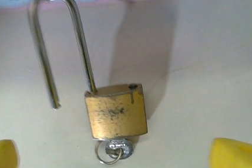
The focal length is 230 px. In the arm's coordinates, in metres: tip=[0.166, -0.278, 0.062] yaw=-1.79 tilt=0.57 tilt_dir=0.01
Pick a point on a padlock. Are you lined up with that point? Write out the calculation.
Padlock: pixel (116, 112)
Spot straight below the gripper: (121, 135)
Offset right in the picture ≈ -0.002 m
Offset up in the picture ≈ 0.013 m
Picture right, in the arm's axes = (cos(yaw), sin(yaw)) = (cos(-1.79), sin(-1.79)) = (-0.217, -0.976)
Picture up, in the arm's axes = (-sin(yaw), cos(yaw)) = (0.976, -0.217)
Move = offset right · picture right + offset up · picture up = -0.002 · (-0.217, -0.976) + 0.013 · (0.976, -0.217) = (0.013, -0.001) m
Goal = tip + move = (0.166, -0.278) + (0.013, -0.001) = (0.179, -0.279) m
Distance to move = √(0.013² + (-0.001)²) = 0.013 m
Lined up (within 0.02 m)? 0.013 < 0.02, so yes
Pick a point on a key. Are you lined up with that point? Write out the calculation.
Key: pixel (111, 149)
Spot straight below the gripper: (121, 135)
Offset right in the picture ≈ -0.007 m
Offset up in the picture ≈ -0.010 m
Picture right, in the arm's axes = (cos(yaw), sin(yaw)) = (cos(-1.79), sin(-1.79)) = (-0.217, -0.976)
Picture up, in the arm's axes = (-sin(yaw), cos(yaw)) = (0.976, -0.217)
Move = offset right · picture right + offset up · picture up = -0.007 · (-0.217, -0.976) + (-0.010) · (0.976, -0.217) = (-0.008, 0.009) m
Goal = tip + move = (0.166, -0.278) + (-0.008, 0.009) = (0.158, -0.269) m
Distance to move = √((-0.008)² + 0.009²) = 0.012 m
Lined up (within 0.02 m)? 0.012 < 0.02, so yes
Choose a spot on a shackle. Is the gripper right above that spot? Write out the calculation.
Shackle: pixel (78, 36)
Spot straight below the gripper: (121, 135)
Offset right in the picture ≈ -0.018 m
Offset up in the picture ≈ 0.050 m
Picture right, in the arm's axes = (cos(yaw), sin(yaw)) = (cos(-1.79), sin(-1.79)) = (-0.217, -0.976)
Picture up, in the arm's axes = (-sin(yaw), cos(yaw)) = (0.976, -0.217)
Move = offset right · picture right + offset up · picture up = -0.018 · (-0.217, -0.976) + 0.050 · (0.976, -0.217) = (0.053, 0.007) m
Goal = tip + move = (0.166, -0.278) + (0.053, 0.007) = (0.219, -0.271) m
Distance to move = √(0.053² + 0.007²) = 0.053 m
Lined up (within 0.02 m)? 0.053 ≥ 0.02, so no
